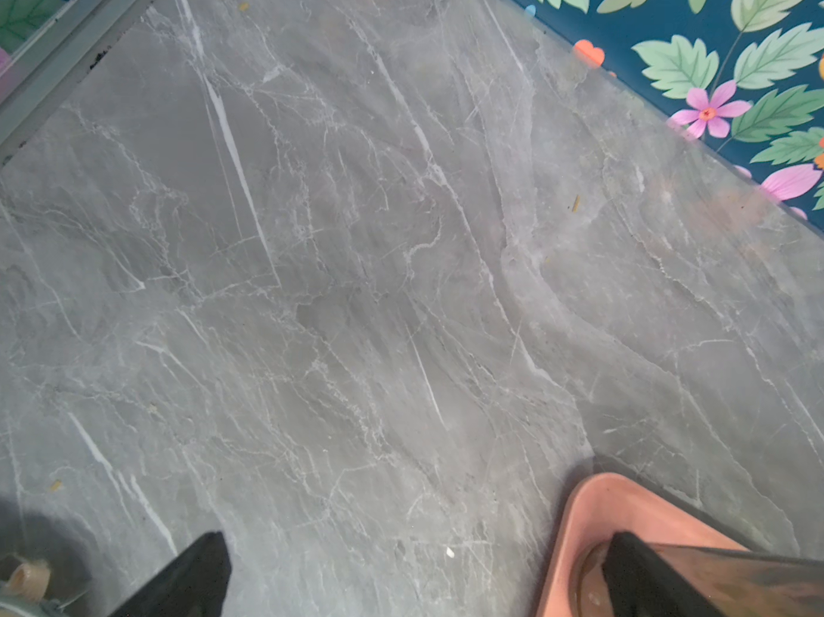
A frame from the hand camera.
TCP lateral offset to the salmon-pink plastic tray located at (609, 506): right 12.0 centimetres
